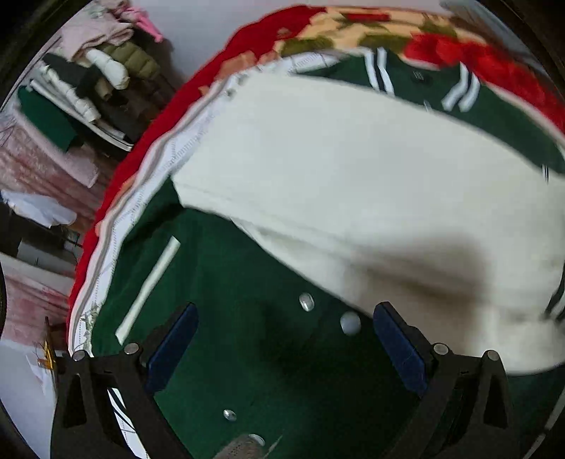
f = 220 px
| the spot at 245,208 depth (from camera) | 183 millimetres |
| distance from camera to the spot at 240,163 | 210 millimetres |
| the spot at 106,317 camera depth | 196 millimetres |
